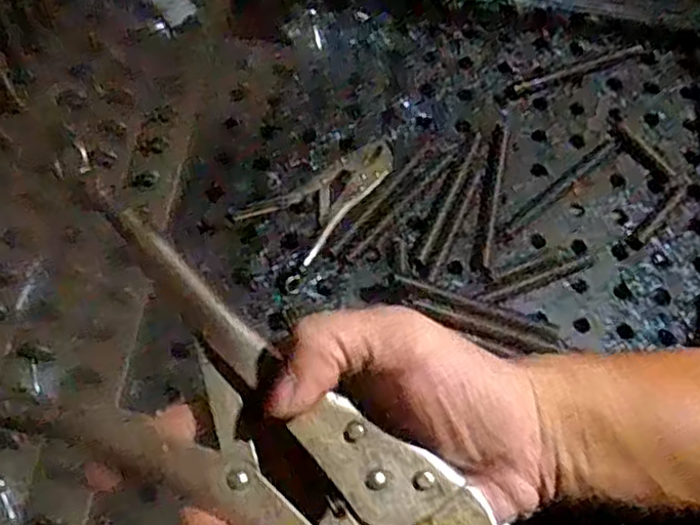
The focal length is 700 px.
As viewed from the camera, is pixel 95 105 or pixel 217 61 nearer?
pixel 95 105

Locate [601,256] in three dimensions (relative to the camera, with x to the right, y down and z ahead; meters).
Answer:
(0.308, -0.007, 0.881)

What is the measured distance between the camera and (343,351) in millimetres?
249

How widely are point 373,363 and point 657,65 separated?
895mm

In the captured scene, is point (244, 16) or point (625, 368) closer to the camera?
point (625, 368)

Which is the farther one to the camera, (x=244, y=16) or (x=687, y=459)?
(x=244, y=16)

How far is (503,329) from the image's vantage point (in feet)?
2.65

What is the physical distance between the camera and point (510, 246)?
87.7 centimetres

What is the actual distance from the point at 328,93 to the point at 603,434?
2.377 feet

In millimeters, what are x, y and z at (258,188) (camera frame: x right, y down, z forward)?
(-113, -92, 857)

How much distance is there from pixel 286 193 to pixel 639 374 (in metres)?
0.62

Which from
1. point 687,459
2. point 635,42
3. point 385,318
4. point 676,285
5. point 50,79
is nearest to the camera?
point 385,318

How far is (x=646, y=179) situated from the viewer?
0.94 m

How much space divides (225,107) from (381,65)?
0.22 meters

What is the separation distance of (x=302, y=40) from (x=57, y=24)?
0.32 metres

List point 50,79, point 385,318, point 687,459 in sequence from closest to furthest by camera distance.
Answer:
1. point 385,318
2. point 687,459
3. point 50,79

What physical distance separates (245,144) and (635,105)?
1.744ft

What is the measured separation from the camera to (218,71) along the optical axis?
89.2 centimetres

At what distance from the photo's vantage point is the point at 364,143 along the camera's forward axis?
0.90 m

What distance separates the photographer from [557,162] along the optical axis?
0.93 m

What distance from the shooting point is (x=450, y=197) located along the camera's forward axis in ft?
2.90

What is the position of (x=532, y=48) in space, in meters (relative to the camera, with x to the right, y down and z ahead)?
(0.254, -0.299, 0.996)

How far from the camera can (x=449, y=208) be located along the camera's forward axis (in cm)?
87.9
